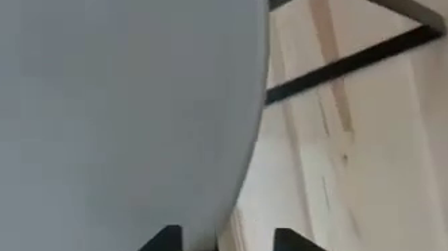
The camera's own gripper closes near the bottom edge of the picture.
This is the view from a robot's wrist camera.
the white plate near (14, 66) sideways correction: 6 cm left
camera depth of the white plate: 13 cm
